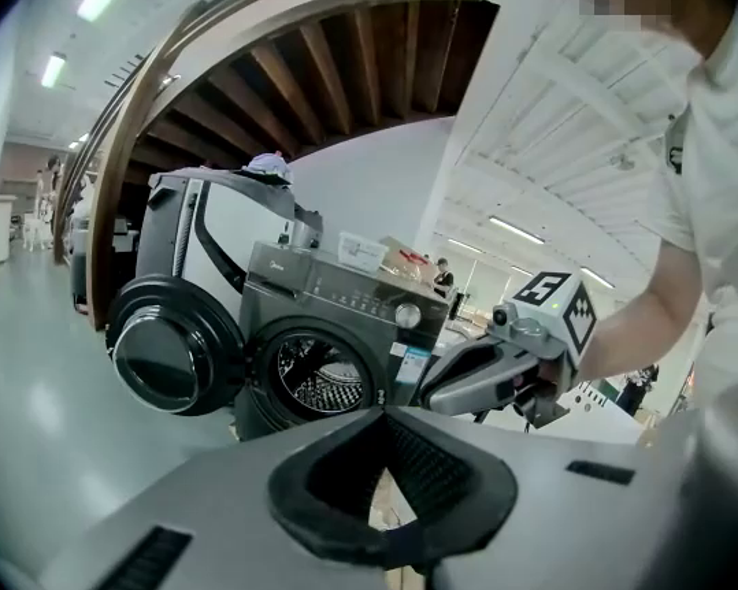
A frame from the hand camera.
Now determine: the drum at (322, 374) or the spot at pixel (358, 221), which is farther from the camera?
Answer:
Farther: the spot at pixel (358, 221)
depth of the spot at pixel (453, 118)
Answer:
The depth is 1.63 m.
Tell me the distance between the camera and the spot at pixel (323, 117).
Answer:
Depth: 1.49 m.
